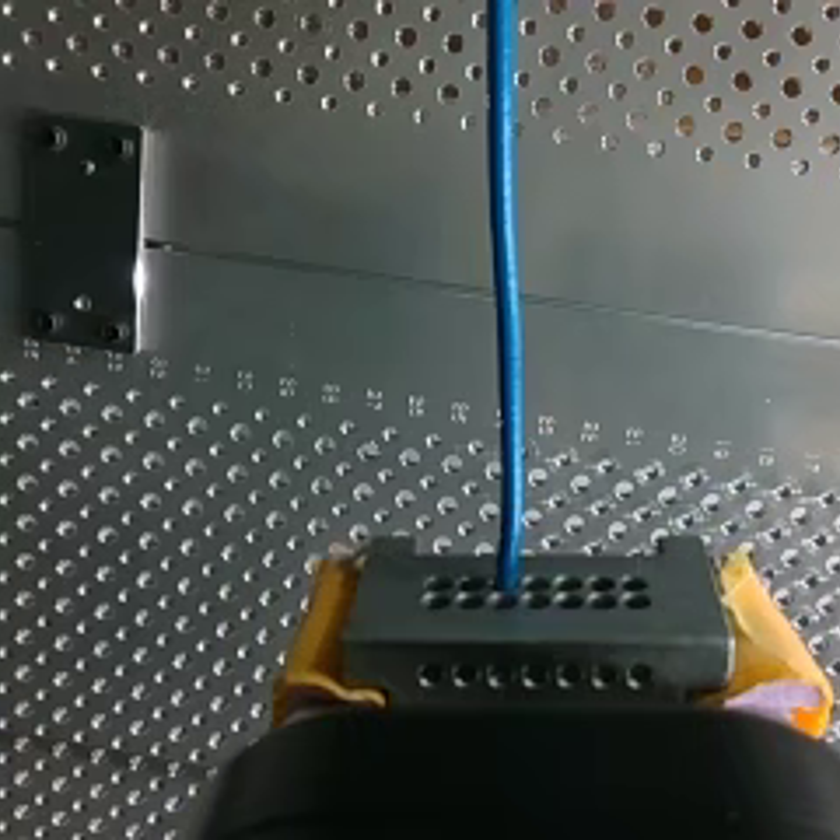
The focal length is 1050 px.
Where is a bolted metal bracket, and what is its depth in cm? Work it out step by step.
Position in the image: (82, 152)
Opposite edges: (78, 343), (83, 119)
Size in the image = √((83 - 78)² + (343 - 119)²) = 224 px
Real size ≈ 9.7 cm
Depth = focal length × real size / size in the image = 1050 × 9.7 / 224 = 45.5 cm
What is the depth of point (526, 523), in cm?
48.9
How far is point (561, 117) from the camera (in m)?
0.441
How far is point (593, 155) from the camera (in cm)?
44.5
